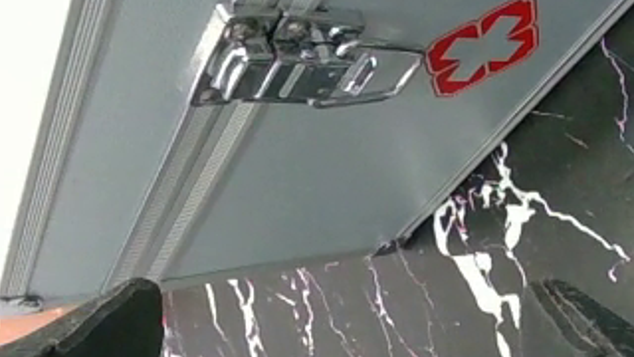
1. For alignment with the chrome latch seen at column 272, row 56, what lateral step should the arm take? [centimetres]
Left 1.5 centimeters.
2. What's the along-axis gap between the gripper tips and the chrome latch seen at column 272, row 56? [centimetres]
Roughly 5.1 centimeters.
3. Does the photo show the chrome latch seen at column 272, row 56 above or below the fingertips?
Above.
